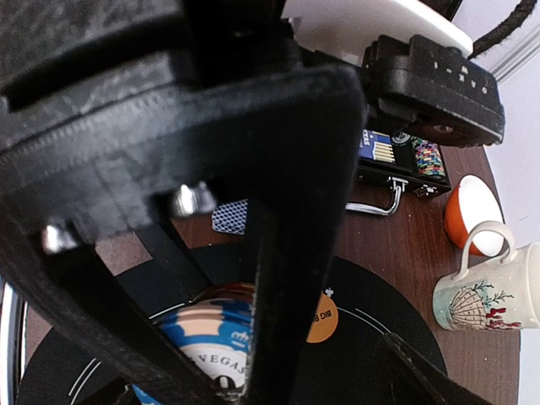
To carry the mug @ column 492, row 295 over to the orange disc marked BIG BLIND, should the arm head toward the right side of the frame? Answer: no
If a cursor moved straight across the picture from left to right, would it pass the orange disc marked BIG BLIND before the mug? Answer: yes
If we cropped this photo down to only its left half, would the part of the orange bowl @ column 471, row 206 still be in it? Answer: no
